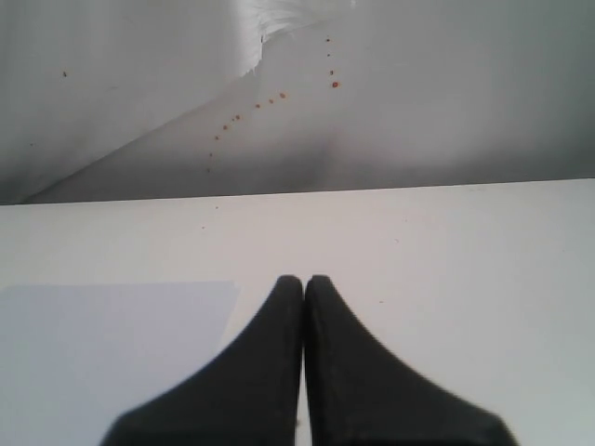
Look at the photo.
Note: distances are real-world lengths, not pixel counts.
distance the spot at pixel x=181, y=377 and the spot at pixel x=412, y=87 Around 46.2 cm, point to point.
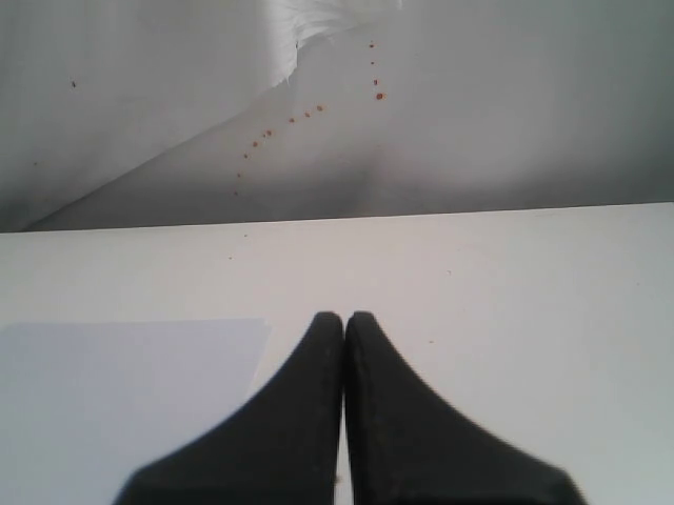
distance the spot at pixel x=467, y=386 and the spot at pixel x=18, y=467 Around 36.7 cm, point to point.
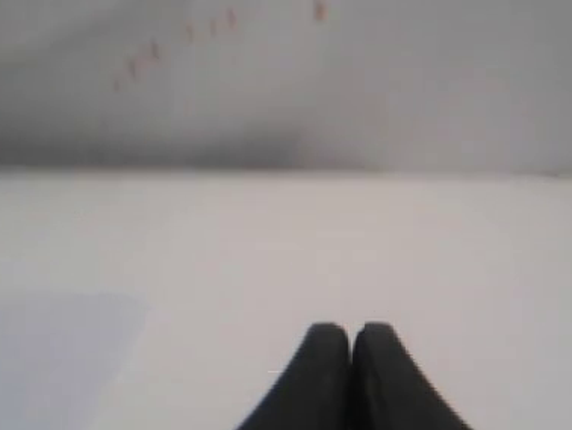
distance the spot at pixel x=88, y=79 and the spot at pixel x=537, y=105 Around 43.6 cm, point to point.
